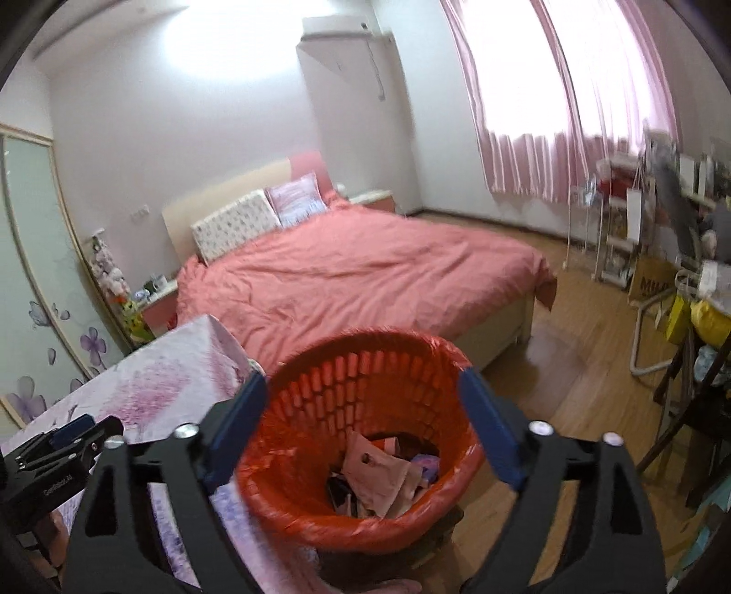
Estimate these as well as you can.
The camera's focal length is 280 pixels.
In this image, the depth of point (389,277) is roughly 3 ft.
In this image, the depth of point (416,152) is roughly 9 ft.
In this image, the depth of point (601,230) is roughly 4 ft.
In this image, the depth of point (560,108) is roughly 4 ft.
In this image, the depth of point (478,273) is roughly 3 ft.
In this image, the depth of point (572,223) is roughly 5 ft.
